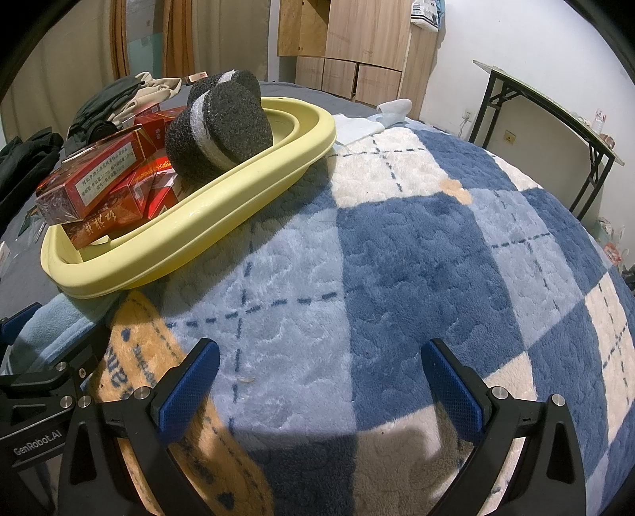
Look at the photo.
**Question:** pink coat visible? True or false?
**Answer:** False.

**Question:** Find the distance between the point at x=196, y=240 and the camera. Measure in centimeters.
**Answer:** 11.0

